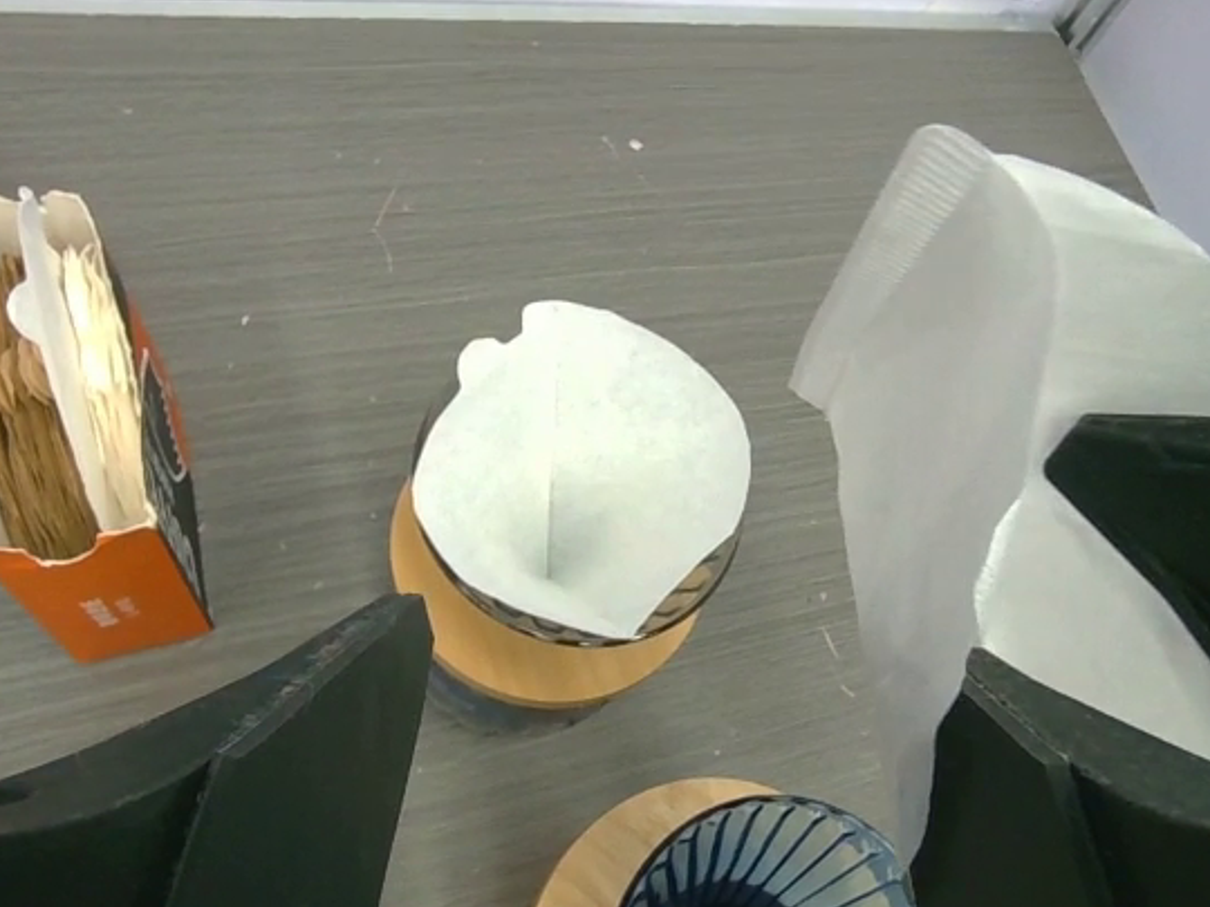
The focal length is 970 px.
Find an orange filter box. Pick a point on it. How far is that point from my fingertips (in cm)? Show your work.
Where the fingertips would meet: pixel (645, 628), depth ≈ 14.9 cm
Orange filter box: pixel (110, 590), depth ≈ 33.6 cm
Forward = object depth - fingertip depth = 33.6 - 14.9 = 18.7 cm
Right of the fingertips ≈ -19.0 cm
Down from the fingertips ≈ 0.9 cm
Total distance = √(forward² + right² + down²) = √(18.7² + (-19.0)² + 0.9²) = 26.7 cm
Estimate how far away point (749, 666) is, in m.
0.48
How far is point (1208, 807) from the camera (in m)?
0.07
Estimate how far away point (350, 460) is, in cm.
47.1
